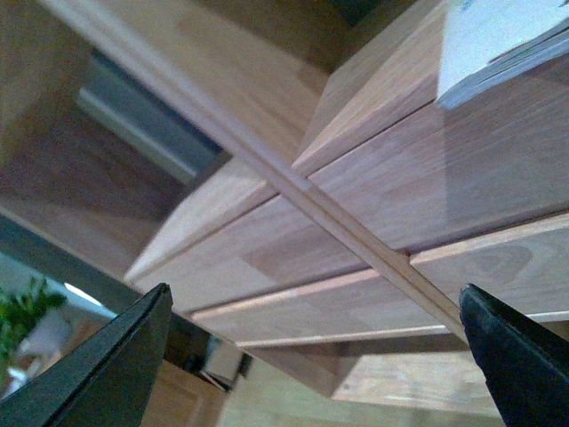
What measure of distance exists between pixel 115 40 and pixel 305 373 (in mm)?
997

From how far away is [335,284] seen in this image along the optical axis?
487 mm

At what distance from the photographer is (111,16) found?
27.8 centimetres

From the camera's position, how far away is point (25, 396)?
0.200 ft

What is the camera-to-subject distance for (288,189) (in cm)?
36.2

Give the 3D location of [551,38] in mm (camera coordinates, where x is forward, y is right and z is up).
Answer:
(149, 113, 76)

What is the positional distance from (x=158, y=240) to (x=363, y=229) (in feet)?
1.546

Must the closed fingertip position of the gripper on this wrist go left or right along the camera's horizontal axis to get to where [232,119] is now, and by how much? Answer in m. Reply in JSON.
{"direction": "left", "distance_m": 0.055}

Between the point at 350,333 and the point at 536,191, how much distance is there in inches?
16.04

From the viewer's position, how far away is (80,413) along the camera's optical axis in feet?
0.206

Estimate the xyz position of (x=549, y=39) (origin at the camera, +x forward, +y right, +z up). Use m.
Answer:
(0.149, 0.113, 0.076)

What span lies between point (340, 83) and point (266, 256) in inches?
9.46

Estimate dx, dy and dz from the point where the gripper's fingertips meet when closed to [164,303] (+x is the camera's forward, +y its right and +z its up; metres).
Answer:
(-0.006, -0.040, -0.001)

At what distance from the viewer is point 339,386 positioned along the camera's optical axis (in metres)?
1.087

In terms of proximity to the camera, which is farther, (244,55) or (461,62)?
(244,55)

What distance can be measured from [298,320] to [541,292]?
0.378 meters

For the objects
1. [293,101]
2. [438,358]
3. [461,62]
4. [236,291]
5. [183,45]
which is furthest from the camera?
[438,358]

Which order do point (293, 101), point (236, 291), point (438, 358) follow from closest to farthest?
point (293, 101) < point (236, 291) < point (438, 358)

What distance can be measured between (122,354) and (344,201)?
0.297 meters

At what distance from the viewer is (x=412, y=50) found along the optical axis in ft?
0.924

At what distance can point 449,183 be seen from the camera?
0.293 metres

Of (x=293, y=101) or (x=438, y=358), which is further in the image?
(x=438, y=358)

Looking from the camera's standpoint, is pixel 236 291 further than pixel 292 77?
Yes

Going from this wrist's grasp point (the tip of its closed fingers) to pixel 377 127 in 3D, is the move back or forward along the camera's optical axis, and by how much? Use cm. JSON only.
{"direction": "forward", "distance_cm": 17.3}

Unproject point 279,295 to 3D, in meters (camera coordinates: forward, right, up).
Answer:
(0.574, -0.008, -0.126)

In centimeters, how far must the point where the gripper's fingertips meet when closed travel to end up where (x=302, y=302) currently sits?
48.0

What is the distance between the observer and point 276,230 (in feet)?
1.409
